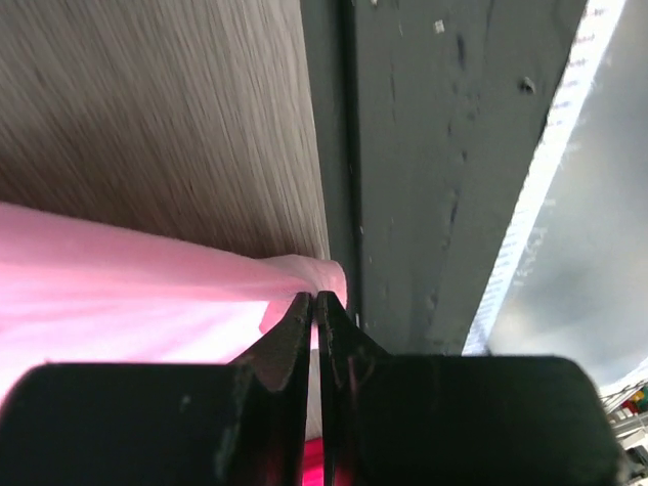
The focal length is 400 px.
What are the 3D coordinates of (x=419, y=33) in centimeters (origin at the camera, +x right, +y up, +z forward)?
(3.8, 8.5, 16.1)

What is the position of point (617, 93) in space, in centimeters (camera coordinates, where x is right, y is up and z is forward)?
(15.9, 8.1, 21.5)

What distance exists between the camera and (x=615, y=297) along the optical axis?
41.7 centimetres

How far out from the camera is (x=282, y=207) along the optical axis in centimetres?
20.9

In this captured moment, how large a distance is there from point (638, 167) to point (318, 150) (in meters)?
0.228

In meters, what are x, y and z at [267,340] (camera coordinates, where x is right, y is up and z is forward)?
(-0.013, -0.023, 0.095)

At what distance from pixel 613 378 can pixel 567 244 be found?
484 mm

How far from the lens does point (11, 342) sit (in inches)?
7.84

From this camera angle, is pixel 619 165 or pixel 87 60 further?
pixel 619 165

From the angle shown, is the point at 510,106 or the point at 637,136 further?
the point at 637,136

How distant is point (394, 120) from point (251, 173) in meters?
0.071

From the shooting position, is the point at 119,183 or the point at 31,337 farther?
the point at 31,337

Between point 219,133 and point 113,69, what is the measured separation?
4.5 cm

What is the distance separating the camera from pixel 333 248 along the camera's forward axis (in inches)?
9.50

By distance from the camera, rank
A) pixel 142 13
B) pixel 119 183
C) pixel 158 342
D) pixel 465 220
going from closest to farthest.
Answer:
pixel 142 13 → pixel 119 183 → pixel 158 342 → pixel 465 220

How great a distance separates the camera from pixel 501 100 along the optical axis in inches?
7.68

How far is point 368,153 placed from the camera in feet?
0.648

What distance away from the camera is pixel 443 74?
0.177 metres

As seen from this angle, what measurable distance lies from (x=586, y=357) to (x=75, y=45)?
635 millimetres

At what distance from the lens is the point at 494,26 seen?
0.547 ft

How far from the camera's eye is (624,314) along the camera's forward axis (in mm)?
460

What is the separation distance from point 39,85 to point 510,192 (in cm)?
24.1

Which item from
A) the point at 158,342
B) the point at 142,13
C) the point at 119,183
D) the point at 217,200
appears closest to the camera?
the point at 142,13
